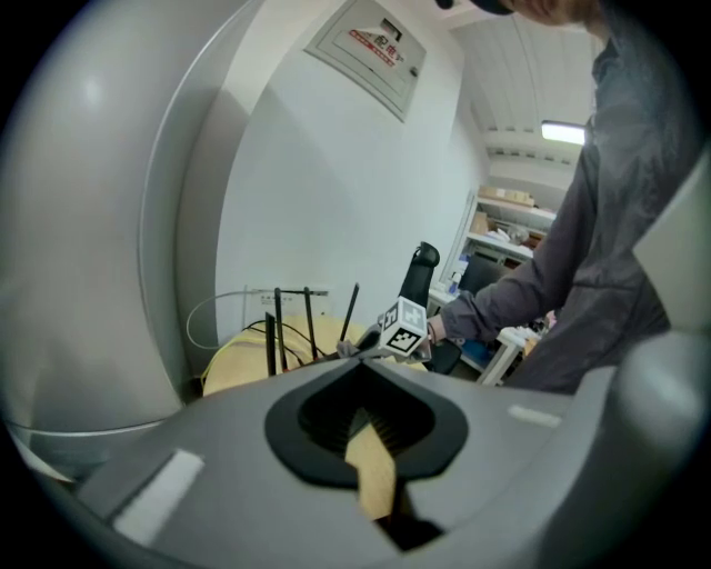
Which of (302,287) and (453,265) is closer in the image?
(302,287)

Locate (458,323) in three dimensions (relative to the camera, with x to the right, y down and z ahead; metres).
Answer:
(0.203, 0.082, 0.302)

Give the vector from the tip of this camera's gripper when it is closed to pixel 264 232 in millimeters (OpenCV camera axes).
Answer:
(-283, -204, 344)

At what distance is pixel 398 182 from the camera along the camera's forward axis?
64.5 centimetres

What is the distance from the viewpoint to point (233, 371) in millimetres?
294

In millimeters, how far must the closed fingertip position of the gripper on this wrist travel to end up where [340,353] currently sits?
300

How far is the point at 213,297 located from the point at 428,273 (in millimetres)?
1328

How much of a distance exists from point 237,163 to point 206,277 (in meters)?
0.352

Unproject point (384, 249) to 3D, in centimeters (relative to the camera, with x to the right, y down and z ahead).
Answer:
(12.8, -15.5, 75.9)

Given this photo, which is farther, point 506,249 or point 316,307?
point 506,249

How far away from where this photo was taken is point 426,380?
0.076 metres

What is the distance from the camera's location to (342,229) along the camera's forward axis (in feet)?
1.962

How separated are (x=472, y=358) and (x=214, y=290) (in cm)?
235.1

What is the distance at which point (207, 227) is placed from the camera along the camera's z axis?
1.274 ft

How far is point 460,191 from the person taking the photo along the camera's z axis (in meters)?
1.322

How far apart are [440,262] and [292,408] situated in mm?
1802

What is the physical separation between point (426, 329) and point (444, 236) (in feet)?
4.751

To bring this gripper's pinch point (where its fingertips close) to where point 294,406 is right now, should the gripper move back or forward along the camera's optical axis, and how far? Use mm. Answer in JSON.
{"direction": "back", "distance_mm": 53}

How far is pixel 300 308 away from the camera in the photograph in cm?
61.0

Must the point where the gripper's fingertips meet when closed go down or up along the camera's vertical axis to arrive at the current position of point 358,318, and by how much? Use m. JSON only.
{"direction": "down", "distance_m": 0.129}

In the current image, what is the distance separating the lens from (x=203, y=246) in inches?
15.69

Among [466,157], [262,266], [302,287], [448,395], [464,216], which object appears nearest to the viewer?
[448,395]

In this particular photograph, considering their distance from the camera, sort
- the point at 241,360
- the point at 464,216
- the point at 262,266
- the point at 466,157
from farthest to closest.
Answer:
the point at 464,216
the point at 466,157
the point at 262,266
the point at 241,360

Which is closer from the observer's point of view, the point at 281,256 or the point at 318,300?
the point at 281,256

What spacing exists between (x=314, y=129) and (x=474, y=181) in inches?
72.24

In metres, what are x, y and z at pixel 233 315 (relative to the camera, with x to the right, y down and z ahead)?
(-0.414, 0.108, 0.485)

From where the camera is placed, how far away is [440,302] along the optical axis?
1.336 metres
